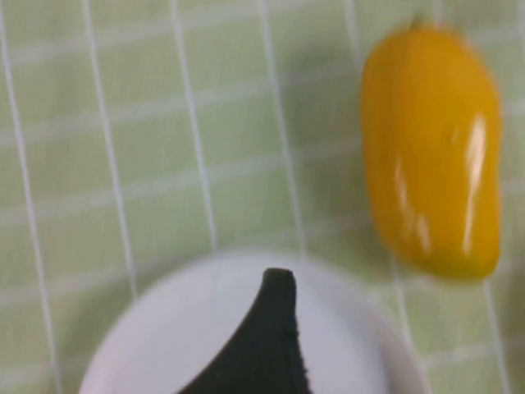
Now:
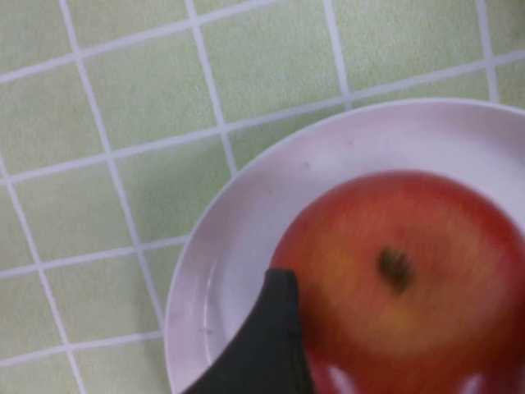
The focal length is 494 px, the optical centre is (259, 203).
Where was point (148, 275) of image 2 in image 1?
[62, 369]
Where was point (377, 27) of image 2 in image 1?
[236, 198]
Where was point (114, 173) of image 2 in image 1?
[44, 288]
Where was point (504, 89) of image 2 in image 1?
[311, 240]
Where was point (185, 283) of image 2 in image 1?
[93, 372]
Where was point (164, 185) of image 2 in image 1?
[83, 298]
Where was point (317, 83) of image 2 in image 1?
[197, 230]
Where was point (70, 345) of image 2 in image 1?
out of view
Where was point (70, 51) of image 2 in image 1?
[23, 200]
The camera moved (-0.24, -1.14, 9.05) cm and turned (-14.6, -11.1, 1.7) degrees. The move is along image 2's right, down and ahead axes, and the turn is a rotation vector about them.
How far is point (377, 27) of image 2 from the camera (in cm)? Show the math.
In image 1: (236, 198)
Lens distortion: small
Corrected for the turn = (236, 198) rotated by (14.6, 11.1, -1.7) degrees = (332, 67)
Shift in x = 332 − 377 = -45 px
Pixels from centre = 332 − 259 = 73 px
Depth = (focal length × move right − pixels from centre × move ahead) / shift = (494 × (-0.24) − 73 × 9.05) / (-45) = (-118.56 − 660.65) / (-45) = -779.21 / (-45) = 17.3 cm
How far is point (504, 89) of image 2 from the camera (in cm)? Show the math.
In image 1: (311, 240)
Lens distortion: small
Corrected for the turn = (311, 240) rotated by (14.6, 11.1, -1.7) degrees = (412, 108)
Shift in x = 412 − 504 = -92 px
Pixels from centre = 412 − 259 = 153 px
Depth = (focal length × move right − pixels from centre × move ahead) / shift = (494 × (-0.24) − 153 × 9.05) / (-92) = (-118.56 − 1384.65) / (-92) = -1503.21 / (-92) = 16.3 cm
